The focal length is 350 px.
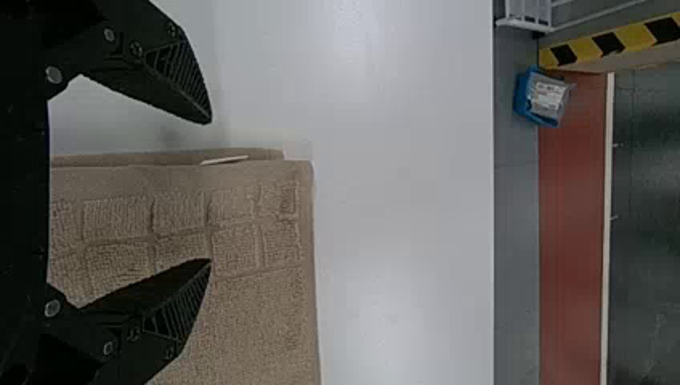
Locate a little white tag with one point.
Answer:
(225, 161)

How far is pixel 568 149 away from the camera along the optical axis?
208.2 cm

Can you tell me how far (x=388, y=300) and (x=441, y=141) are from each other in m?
0.146

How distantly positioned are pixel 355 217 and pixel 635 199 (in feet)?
11.120

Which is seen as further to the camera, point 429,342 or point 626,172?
point 626,172

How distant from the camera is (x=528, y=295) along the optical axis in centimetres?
193.0

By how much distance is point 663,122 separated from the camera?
115.36 inches

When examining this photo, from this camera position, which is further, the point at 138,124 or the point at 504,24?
the point at 504,24

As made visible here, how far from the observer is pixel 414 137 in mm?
291

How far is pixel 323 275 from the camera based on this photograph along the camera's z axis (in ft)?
0.839

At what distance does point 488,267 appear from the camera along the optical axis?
14.00 inches

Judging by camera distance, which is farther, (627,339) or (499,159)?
(627,339)

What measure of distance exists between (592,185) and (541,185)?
2.174 ft

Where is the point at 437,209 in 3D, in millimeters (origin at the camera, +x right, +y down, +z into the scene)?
(87, 16, 311)

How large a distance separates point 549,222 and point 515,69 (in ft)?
2.968

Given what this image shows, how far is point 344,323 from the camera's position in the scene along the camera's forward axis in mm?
268

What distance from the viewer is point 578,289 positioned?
2.275 meters

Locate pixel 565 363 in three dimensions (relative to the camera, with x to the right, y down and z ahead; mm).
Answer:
(1472, 1127, 2247)
